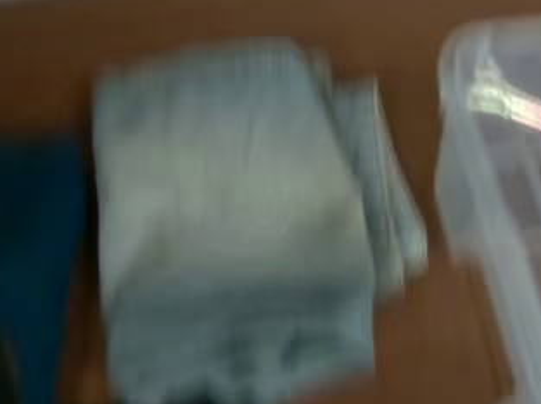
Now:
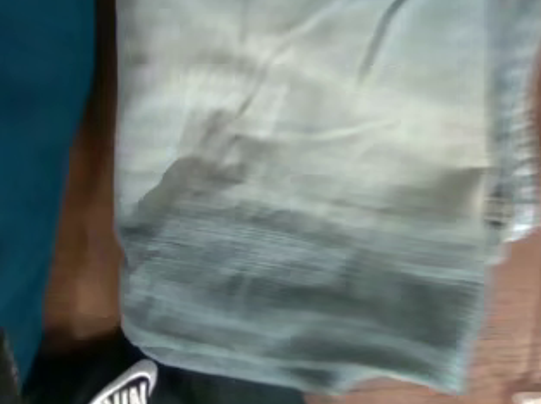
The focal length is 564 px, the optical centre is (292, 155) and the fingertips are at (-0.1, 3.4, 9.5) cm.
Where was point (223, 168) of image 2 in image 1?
[170, 243]
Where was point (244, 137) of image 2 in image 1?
[181, 218]
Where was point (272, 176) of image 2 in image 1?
[204, 240]
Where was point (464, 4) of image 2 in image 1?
[296, 103]
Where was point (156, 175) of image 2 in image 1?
[127, 259]
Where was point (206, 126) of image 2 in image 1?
[156, 218]
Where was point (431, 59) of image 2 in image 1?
[287, 138]
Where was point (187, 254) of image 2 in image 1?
[151, 306]
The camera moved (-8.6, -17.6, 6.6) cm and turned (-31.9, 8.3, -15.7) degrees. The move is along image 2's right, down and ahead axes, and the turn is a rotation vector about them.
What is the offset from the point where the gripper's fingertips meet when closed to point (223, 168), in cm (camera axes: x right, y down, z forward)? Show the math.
Same point in image 1: (170, 243)
Lens distortion: small
Without the rotation = (170, 243) rotated by (31.9, -8.3, 15.7) degrees = (89, -142)
Parallax in y = -142 − 168 = -310 px
Pixels from centre = -142 − 155 = -297 px
Depth = (focal length × move down − pixels from centre × move ahead) ÷ parallax = (564 × (-17.6) − (-297) × 6.6) ÷ (-310) = (-9926.4 − (-1960.2)) ÷ (-310) = -7966.2 ÷ (-310) = 25.7 cm
Right of the camera = (x − centre x) × depth ÷ focal length = (223 − 292) × 25.7 ÷ 564 = -3.1 cm
Down from the camera = (y − centre y) × depth ÷ focal length = (168 − 155) × 25.7 ÷ 564 = 0.6 cm
Offset = (right, down, depth) − fingertips = (-3.1, 0.6, 25.7) − (-0.1, 3.4, 9.5) = (-3.0, -2.8, 16.2) cm
Is that point where the fingertips would close? no
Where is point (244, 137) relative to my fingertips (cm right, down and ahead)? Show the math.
Same point in image 1: (181, 218)
Lens distortion: small
Without the rotation = (181, 218) rotated by (31.9, -8.3, 15.7) degrees = (106, -169)
Parallax in y = -169 − 137 = -306 px
Pixels from centre = -169 − 155 = -324 px
Depth = (focal length × move down − pixels from centre × move ahead) ÷ parallax = (564 × (-17.6) − (-324) × 6.6) ÷ (-306) = (-9926.4 − (-2138.4)) ÷ (-306) = -7788 ÷ (-306) = 25.5 cm
Right of the camera = (x − centre x) × depth ÷ focal length = (244 − 292) × 25.5 ÷ 564 = -2.2 cm
Down from the camera = (y − centre y) × depth ÷ focal length = (137 − 155) × 25.5 ÷ 564 = -0.8 cm
Offset = (right, down, depth) − fingertips = (-2.2, -0.8, 25.5) − (-0.1, 3.4, 9.5) = (-2.1, -4.2, 16.0) cm
Is that point where the fingertips would close? no
